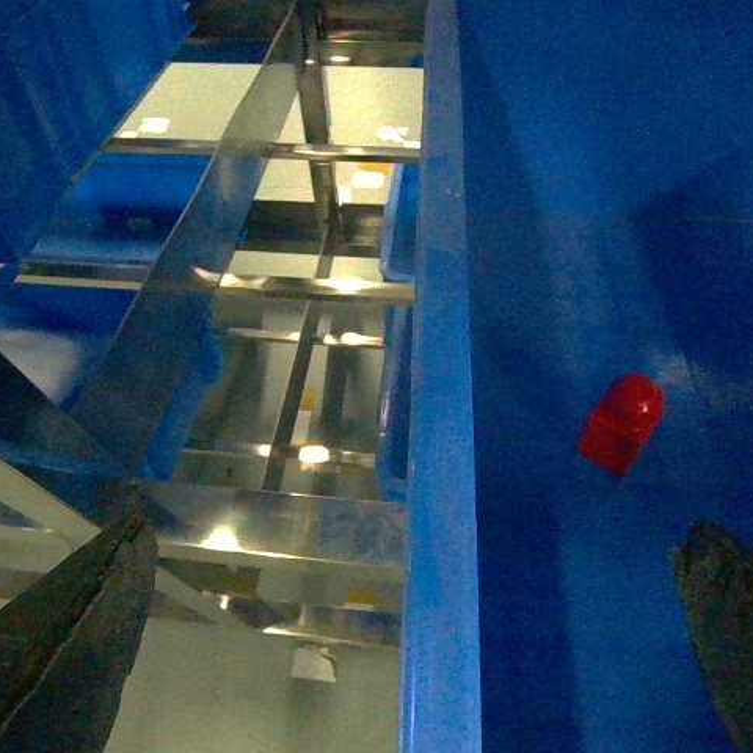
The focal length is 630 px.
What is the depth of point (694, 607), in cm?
9.5
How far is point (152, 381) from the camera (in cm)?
42.6
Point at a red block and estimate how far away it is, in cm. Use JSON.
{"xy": [622, 422], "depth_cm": 33.1}
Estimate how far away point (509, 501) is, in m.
0.352
